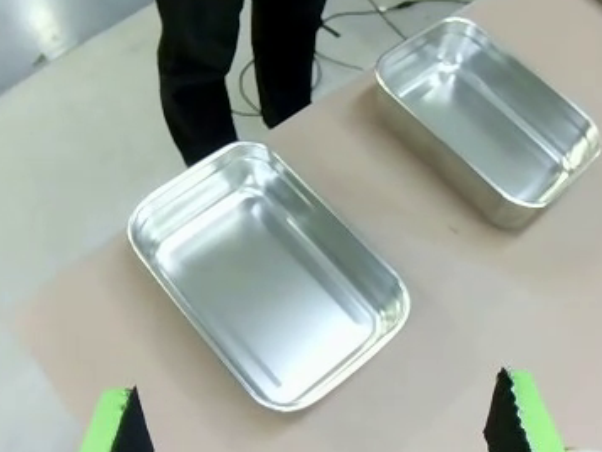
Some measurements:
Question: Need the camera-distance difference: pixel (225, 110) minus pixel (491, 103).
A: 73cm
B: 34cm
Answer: A

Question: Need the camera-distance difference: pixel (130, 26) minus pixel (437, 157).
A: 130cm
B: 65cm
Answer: A

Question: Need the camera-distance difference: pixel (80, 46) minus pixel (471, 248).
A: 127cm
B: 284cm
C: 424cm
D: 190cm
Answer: A

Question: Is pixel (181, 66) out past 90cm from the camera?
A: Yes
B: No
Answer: A

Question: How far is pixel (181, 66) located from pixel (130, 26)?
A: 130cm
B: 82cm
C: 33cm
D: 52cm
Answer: B

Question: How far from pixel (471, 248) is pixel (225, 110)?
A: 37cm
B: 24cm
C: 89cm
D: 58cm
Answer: C

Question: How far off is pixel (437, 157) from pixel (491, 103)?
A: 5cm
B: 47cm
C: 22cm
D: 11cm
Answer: D

